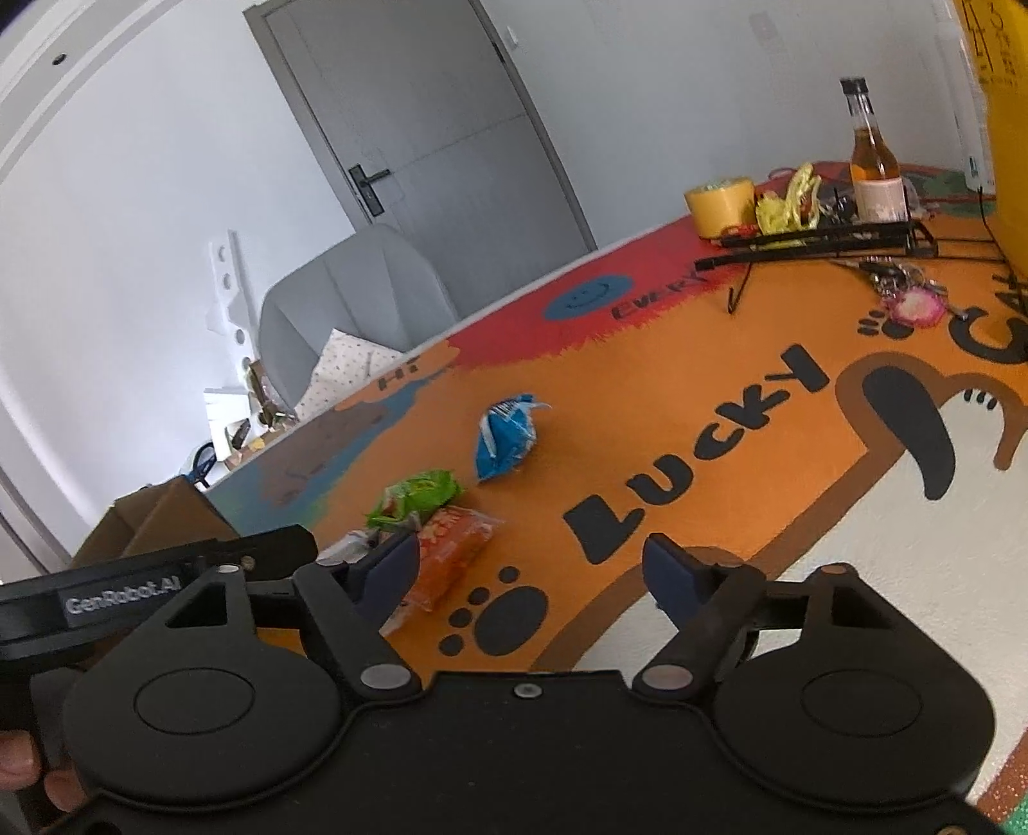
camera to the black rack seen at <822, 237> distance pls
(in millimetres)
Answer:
325 millimetres.
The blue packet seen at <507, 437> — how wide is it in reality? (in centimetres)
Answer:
3.1 centimetres.
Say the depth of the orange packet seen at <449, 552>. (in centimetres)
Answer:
21.2 centimetres.
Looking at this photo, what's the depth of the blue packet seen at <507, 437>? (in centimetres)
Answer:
26.0 centimetres.
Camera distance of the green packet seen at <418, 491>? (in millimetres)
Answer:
252 millimetres.
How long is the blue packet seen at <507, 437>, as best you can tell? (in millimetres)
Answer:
52 millimetres.
